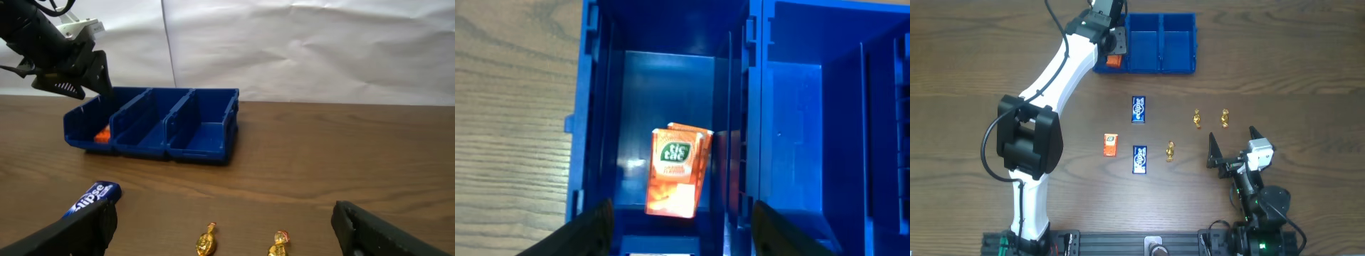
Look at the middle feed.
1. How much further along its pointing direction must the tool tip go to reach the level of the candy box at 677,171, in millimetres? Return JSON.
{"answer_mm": 53}
